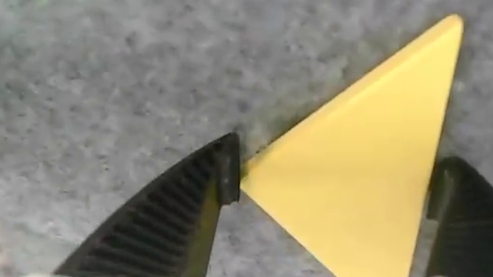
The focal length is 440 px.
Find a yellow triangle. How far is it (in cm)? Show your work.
Pixel: (343, 181)
Opposite edges: (285, 134), (432, 167)
Apparent size = sqrt((432 - 285)^2 + (167 - 134)^2) = 151 px
Actual size: about 3.5 cm
Depth = focal length * actual size / apparent size = 440 * 3.5 / 151 = 10.2 cm
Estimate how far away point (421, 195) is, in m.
0.11
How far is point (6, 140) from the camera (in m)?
0.13
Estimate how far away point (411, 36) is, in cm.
9.6
